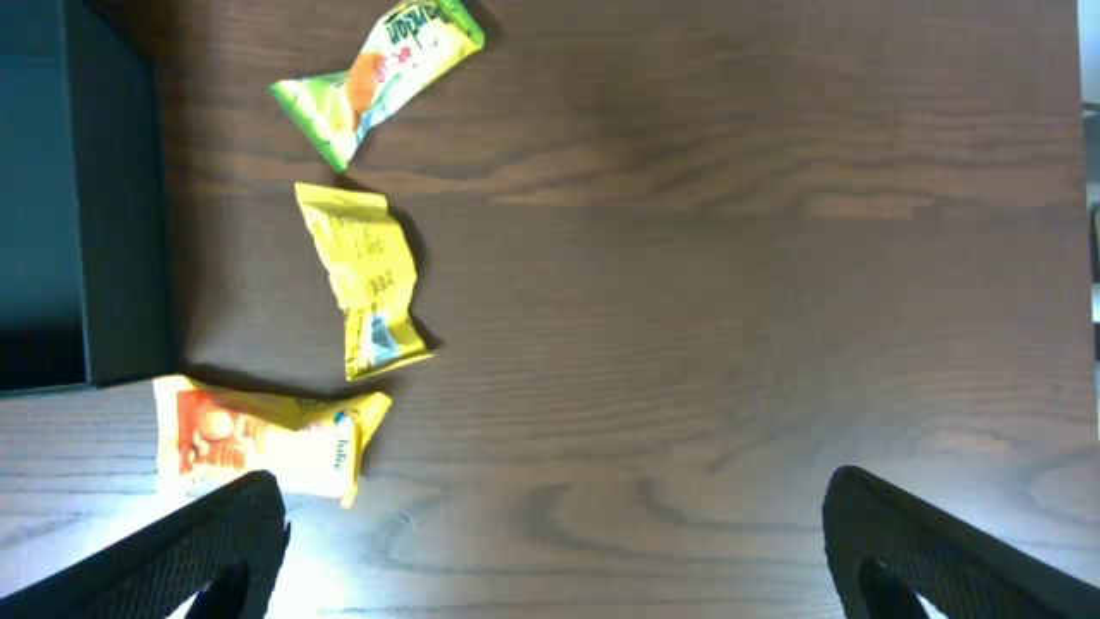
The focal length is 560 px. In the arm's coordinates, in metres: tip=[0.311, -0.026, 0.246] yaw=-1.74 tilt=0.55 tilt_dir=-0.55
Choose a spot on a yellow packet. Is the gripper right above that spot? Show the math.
Yellow packet: at (356, 232)
Where the gripper would land: (453, 395)
Gap right in the image ≈ -0.057 m
Gap up in the image ≈ 0.092 m
Image right, in the arm's axes = (cos(yaw), sin(yaw)) = (cos(-1.74), sin(-1.74)) = (-0.168, -0.986)
Image up, in the arm's axes = (-sin(yaw), cos(yaw)) = (0.986, -0.168)
Move = gap right * image right + gap up * image up = -0.057 * (-0.168, -0.986) + 0.092 * (0.986, -0.168) = (0.100, 0.041) m
Goal = tip + move = (0.311, -0.026) + (0.100, 0.041) = (0.411, 0.015) m
Distance to move = sqrt(0.100^2 + 0.041^2) = 0.108 m
Lined up (within 0.02 m)? 0.108 >= 0.02, so no
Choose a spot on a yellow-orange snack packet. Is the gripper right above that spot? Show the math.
Yellow-orange snack packet: at (234, 432)
Where the gripper would land: (453, 395)
Gap right in the image ≈ -0.114 m
Gap up in the image ≈ -0.015 m
Image right, in the arm's axes = (cos(yaw), sin(yaw)) = (cos(-1.74), sin(-1.74)) = (-0.168, -0.986)
Image up, in the arm's axes = (-sin(yaw), cos(yaw)) = (0.986, -0.168)
Move = gap right * image right + gap up * image up = -0.114 * (-0.168, -0.986) + (-0.015) * (0.986, -0.168) = (0.004, 0.115) m
Goal = tip + move = (0.311, -0.026) + (0.004, 0.115) = (0.315, 0.089) m
Distance to move = sqrt(0.004^2 + 0.115^2) = 0.115 m
Lined up (within 0.02 m)? 0.115 >= 0.02, so no
